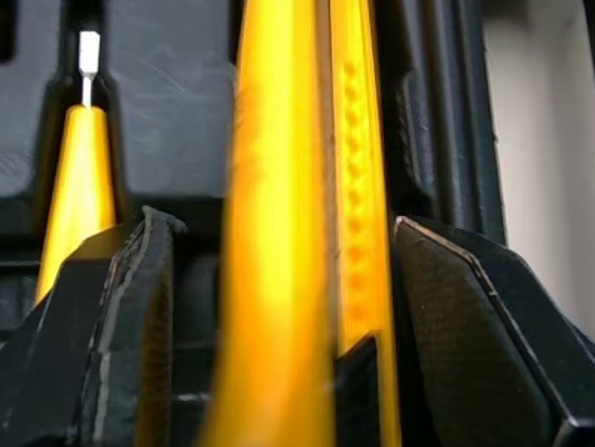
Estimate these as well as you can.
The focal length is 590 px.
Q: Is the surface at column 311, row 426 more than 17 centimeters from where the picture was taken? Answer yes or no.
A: No.
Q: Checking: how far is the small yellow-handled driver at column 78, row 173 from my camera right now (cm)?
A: About 10.0 centimeters.
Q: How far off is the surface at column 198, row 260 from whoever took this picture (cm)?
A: About 10.7 centimeters.
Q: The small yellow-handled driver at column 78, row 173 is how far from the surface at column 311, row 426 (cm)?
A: About 5.8 centimeters.
